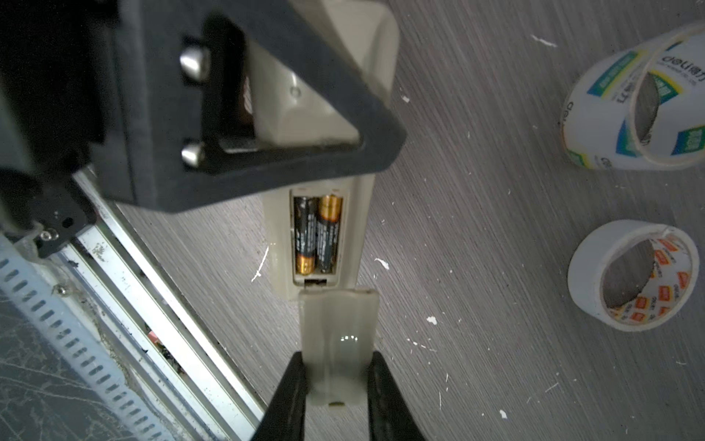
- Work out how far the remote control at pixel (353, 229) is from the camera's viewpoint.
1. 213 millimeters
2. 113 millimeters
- 2
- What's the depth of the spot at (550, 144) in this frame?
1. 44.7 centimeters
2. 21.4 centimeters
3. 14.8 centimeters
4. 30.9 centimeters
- 2
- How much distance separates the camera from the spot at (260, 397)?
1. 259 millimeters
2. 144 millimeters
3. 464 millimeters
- 1
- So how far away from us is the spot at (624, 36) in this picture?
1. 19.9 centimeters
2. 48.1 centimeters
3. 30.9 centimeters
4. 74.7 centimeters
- 1
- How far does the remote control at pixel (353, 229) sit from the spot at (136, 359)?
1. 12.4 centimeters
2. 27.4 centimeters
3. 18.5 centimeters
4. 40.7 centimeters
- 2
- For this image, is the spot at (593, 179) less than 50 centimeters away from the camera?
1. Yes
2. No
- 1
